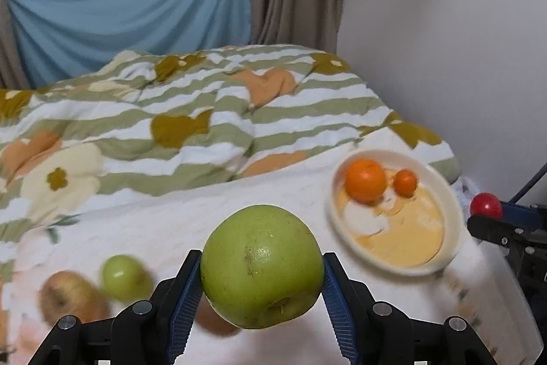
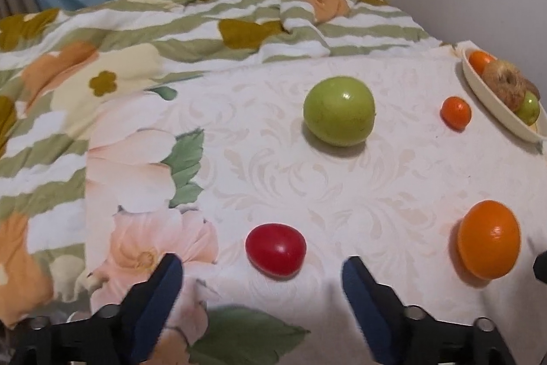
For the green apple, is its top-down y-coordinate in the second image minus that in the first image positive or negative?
negative
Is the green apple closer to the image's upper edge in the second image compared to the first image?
yes
